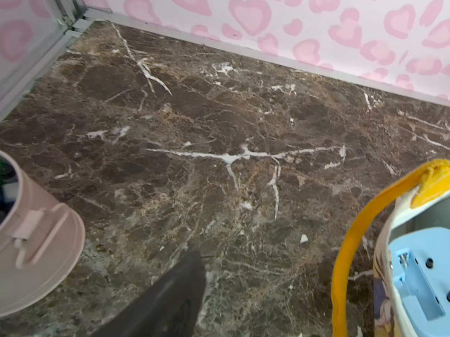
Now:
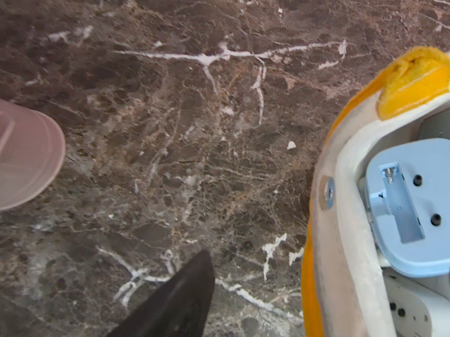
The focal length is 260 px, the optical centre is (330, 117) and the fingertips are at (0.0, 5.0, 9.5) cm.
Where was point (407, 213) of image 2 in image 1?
[424, 294]
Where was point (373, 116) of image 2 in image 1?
[407, 206]
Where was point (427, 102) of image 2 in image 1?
[439, 196]
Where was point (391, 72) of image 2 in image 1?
[422, 174]
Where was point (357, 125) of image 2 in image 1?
[396, 213]
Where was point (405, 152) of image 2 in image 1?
[414, 239]
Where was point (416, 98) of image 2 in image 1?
[435, 192]
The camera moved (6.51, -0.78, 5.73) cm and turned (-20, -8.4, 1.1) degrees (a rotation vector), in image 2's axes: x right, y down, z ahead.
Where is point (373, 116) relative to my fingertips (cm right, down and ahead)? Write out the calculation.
In image 1: (407, 206)
Lens distortion: small
Without the rotation = (407, 206) rotated by (20, 8.4, -1.1) degrees = (446, 112)
Parallax in x = 446 − 373 = 73 px
Pixels from centre = 446 − 330 = 116 px
Depth = (focal length × move right − pixels from centre × move ahead) ÷ parallax = (260 × 6.51 − 116 × 5.73) ÷ 73 = (1692.6 − 664.68) ÷ 73 = 1027.92 ÷ 73 = 14.1 cm
Right of the camera = (x − centre x) × depth ÷ focal length = (373 − 330) × 14.1 ÷ 260 = 2.3 cm
Down from the camera = (y − centre y) × depth ÷ focal length = (116 − 117) × 14.1 ÷ 260 = -0.1 cm
Offset = (right, down, depth) − fingertips = (2.3, -0.1, 14.1) − (0.0, 5.0, 9.5) = (2.3, -5.1, 4.6) cm
Between the fingers? no
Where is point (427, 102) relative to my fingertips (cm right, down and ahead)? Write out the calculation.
In image 1: (439, 196)
Lens distortion: small
Without the rotation = (439, 196) rotated by (20, 8.4, -1.1) degrees = (482, 103)
Parallax in x = 482 − 427 = 55 px
Pixels from centre = 482 − 330 = 152 px
Depth = (focal length × move right − pixels from centre × move ahead) ÷ parallax = (260 × 6.51 − 152 × 5.73) ÷ 55 = (1692.6 − 870.96) ÷ 55 = 821.64 ÷ 55 = 14.9 cm
Right of the camera = (x − centre x) × depth ÷ focal length = (427 − 330) × 14.9 ÷ 260 = 5.6 cm
Down from the camera = (y − centre y) × depth ÷ focal length = (102 − 117) × 14.9 ÷ 260 = -0.9 cm
Offset = (right, down, depth) − fingertips = (5.6, -0.9, 14.9) − (0.0, 5.0, 9.5) = (5.6, -5.9, 5.4) cm
Between the fingers? no
